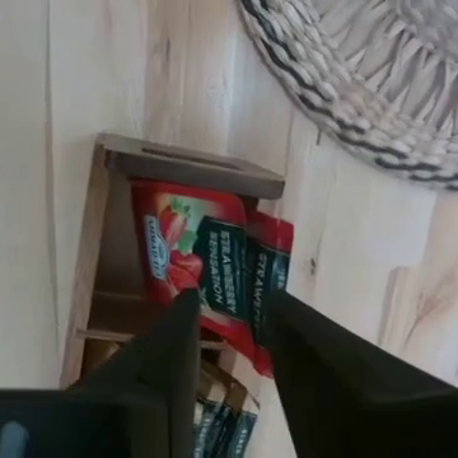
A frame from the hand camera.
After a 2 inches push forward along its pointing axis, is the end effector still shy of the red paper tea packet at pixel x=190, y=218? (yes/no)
yes
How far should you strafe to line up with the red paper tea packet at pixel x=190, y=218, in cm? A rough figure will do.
1 to the left
